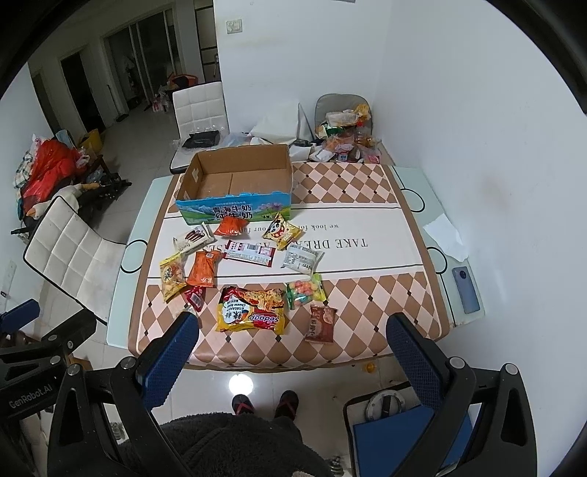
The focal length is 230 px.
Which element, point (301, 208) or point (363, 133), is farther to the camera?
point (363, 133)

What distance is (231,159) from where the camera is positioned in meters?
0.721

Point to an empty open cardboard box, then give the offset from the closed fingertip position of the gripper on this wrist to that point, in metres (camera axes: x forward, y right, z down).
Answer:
(236,182), offset (0.610, -0.191, -0.264)

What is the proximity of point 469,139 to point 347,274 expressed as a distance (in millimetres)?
589

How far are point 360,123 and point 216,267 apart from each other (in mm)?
1151

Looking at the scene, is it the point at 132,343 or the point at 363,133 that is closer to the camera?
the point at 132,343

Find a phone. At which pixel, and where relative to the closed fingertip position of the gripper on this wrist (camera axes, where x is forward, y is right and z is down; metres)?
[466,290], offset (0.397, 0.522, 0.089)

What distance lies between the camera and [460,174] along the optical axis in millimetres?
579

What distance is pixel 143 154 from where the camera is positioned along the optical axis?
208.1 cm

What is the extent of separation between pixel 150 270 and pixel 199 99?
1.312m

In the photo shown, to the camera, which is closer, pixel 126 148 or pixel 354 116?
pixel 354 116

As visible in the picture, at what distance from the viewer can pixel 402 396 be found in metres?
0.615

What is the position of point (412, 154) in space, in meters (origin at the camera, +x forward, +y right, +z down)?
(0.884, 0.560, -0.440)

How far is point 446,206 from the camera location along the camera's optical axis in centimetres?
69.0

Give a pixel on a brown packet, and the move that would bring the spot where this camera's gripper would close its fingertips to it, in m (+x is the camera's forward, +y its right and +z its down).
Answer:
(321, 323), offset (0.361, 0.065, 0.132)

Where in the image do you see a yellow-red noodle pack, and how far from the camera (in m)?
(251,310), 0.478 m

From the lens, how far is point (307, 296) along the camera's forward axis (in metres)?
0.519

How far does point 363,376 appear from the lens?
3.310 feet

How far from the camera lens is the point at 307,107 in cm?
123.0

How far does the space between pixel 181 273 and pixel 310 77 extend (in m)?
1.254

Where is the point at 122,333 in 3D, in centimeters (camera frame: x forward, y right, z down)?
(46.6, -47.0, 23.5)
